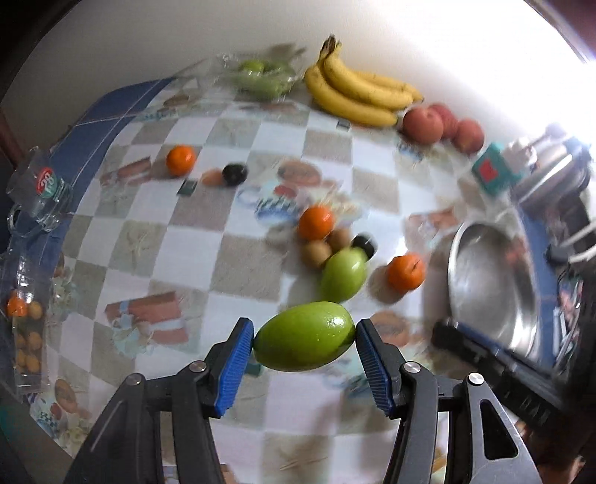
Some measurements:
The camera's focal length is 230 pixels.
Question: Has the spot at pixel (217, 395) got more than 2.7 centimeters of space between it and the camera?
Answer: Yep.

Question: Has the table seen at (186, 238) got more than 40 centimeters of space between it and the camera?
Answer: Nope.

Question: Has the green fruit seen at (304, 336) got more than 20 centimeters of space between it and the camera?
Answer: Nope.

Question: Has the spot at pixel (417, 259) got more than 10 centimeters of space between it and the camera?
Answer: Yep.

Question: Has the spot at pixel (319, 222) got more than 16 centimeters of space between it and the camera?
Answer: Yep.

